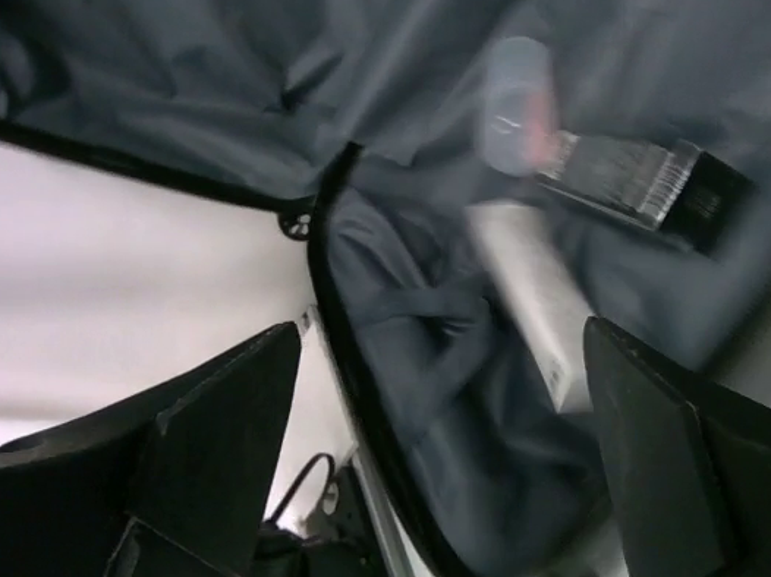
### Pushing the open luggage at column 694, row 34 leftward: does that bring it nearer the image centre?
Yes

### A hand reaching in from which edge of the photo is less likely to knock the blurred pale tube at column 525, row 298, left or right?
Left

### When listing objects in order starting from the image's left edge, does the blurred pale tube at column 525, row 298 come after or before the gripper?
After

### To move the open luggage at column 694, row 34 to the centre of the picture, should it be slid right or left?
Left

